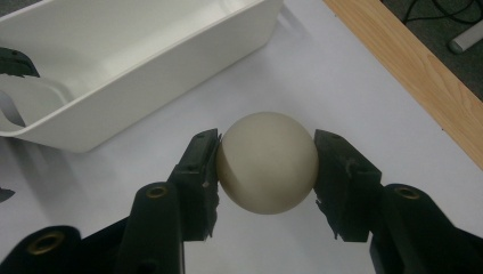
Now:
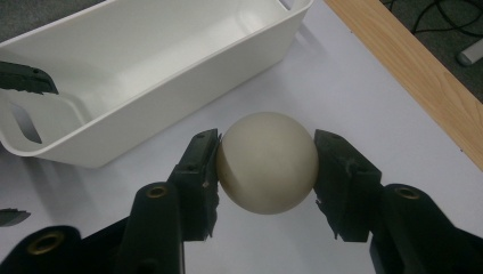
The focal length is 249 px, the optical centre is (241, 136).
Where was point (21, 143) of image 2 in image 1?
[5, 126]
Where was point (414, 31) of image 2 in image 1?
[405, 20]
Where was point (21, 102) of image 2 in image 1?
[2, 86]
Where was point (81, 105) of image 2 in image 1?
[67, 92]
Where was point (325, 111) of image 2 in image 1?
[310, 93]
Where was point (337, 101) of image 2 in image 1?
[322, 83]
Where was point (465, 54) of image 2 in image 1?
[456, 41]
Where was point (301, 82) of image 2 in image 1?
[286, 66]
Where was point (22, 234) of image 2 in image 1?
[11, 219]
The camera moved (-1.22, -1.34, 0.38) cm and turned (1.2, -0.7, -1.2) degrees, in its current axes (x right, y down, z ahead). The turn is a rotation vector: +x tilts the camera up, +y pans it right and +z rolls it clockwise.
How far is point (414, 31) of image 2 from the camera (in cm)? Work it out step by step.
Match in image 1: (405, 20)
Lens distortion: small
Corrected for the turn = (405, 20) rotated by (-1.2, 0.7, 1.2) degrees = (410, 29)
Shift in x = 410 - 414 = -4 px, too small to triangulate
Estimated depth ≈ 114.8 cm
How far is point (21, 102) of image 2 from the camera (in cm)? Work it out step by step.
Match in image 1: (2, 86)
Lens distortion: small
Corrected for the turn = (2, 86) rotated by (-1.2, 0.7, 1.2) degrees = (10, 87)
Shift in y = 87 - 102 = -15 px
Pixels from centre = 87 - 136 = -49 px
Depth = (focal length × move down - pixels from centre × move ahead) / shift = (249 × (-1.34) - (-49) × 0.38) / (-15) = (-333.66 - (-18.62)) / (-15) = -315.04 / (-15) = 21.0 cm
